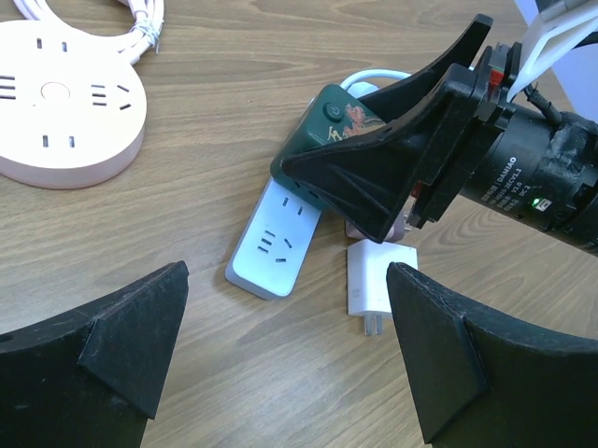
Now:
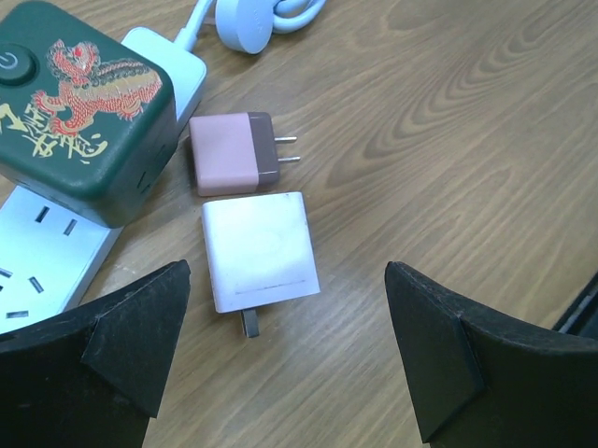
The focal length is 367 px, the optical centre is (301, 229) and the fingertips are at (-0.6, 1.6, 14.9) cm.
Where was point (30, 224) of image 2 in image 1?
[280, 207]
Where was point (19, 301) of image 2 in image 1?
[280, 252]
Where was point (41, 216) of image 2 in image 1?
[285, 202]
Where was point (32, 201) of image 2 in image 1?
[279, 192]
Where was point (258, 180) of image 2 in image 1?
[392, 234]
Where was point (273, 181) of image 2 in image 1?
[398, 238]
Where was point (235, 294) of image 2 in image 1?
[377, 300]
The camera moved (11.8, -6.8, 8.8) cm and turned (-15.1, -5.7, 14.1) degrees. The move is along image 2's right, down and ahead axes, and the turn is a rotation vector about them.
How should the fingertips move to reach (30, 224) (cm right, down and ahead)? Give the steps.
Same point in image 1: (280, 207)
Lens distortion: small
Corrected for the turn = (280, 207) rotated by (15.1, 5.7, -14.1) degrees = (299, 109)
Parallax in x = 299 - 30 = 269 px
Pixels from centre = 299 - 301 = -2 px
Depth = (focal length * move right - pixels from centre * move ahead) / parallax = (367 * 11.8 - (-2) * 8.8) / 269 = (4330.6 - (-17.6)) / 269 = 4348.2 / 269 = 16.2 cm
Right of the camera ≈ -12.2 cm
Down from the camera ≈ -0.2 cm
Offset = (right, down, depth) - fingertips = (-12.2, -0.2, 16.2) - (-0.6, 1.6, 14.9) = (-11.6, -1.8, 1.3) cm
Would closing now pinch that exact spot? no
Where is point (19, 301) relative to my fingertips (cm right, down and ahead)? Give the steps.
Same point in image 1: (280, 252)
Lens distortion: small
Corrected for the turn = (280, 252) rotated by (15.1, 5.7, -14.1) degrees = (311, 155)
Parallax in x = 311 - 19 = 292 px
Pixels from centre = 311 - 301 = 10 px
Depth = (focal length * move right - pixels from centre * move ahead) / parallax = (367 * 11.8 - 10 * 8.8) / 292 = (4330.6 - 88) / 292 = 4242.6 / 292 = 14.5 cm
Right of the camera ≈ -11.3 cm
Down from the camera ≈ 2.9 cm
Offset = (right, down, depth) - fingertips = (-11.3, 2.9, 14.5) - (-0.6, 1.6, 14.9) = (-10.7, 1.3, -0.4) cm
Would closing now pinch that exact spot? no
